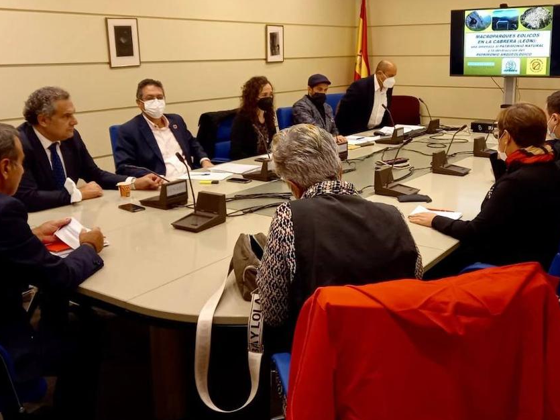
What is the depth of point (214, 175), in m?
3.34
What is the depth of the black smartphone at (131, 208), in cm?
264.1
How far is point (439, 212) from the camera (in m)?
2.46
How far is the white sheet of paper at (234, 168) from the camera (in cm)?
352.7
